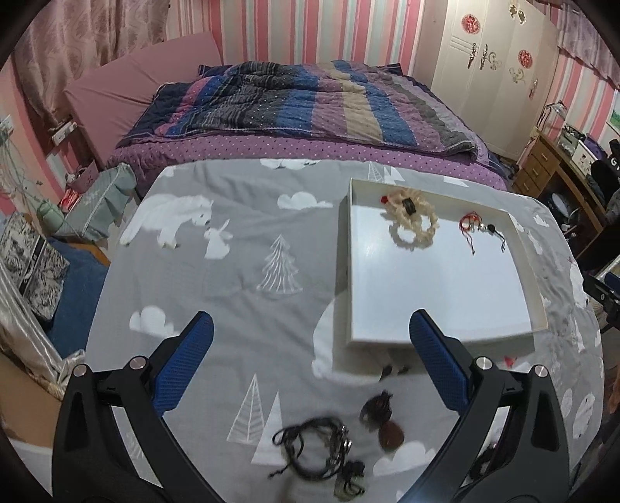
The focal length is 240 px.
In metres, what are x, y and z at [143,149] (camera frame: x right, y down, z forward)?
(-0.833, -0.489, 0.912)

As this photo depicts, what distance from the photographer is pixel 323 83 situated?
128.8 centimetres

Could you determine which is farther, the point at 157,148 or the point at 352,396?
the point at 157,148

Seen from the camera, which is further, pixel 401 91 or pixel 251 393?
pixel 401 91

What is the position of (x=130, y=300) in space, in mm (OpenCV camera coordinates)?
(-232, 70, 242)

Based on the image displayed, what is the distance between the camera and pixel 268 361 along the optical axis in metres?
0.223

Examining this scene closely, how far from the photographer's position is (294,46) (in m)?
1.916

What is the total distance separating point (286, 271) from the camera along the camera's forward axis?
0.943 feet

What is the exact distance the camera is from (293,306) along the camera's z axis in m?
0.262

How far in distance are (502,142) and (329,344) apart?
3.144 m

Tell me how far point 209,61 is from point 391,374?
281.3 centimetres

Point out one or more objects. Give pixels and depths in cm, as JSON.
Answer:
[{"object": "white tray", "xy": [438, 294], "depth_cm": 27.8}, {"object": "brown pendant", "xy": [391, 435], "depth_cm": 17.3}]

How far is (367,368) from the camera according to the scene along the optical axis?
0.736 ft

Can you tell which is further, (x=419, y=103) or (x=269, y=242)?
(x=419, y=103)

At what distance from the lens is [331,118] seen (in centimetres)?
100.2

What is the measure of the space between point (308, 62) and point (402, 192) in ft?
8.601

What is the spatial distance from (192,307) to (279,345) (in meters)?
0.111

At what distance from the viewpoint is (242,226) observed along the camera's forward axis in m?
0.323
